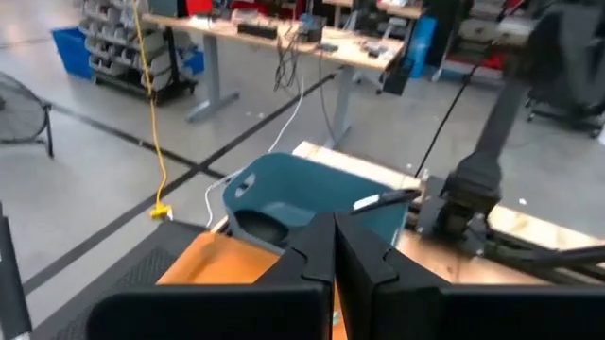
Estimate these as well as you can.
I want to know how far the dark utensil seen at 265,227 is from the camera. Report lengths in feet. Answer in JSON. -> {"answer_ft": 1.8}
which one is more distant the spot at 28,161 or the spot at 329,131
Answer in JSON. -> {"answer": "spot at 329,131"}
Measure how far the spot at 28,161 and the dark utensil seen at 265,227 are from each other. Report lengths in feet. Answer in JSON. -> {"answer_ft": 7.4}
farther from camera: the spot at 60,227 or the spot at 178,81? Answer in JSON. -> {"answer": "spot at 178,81"}
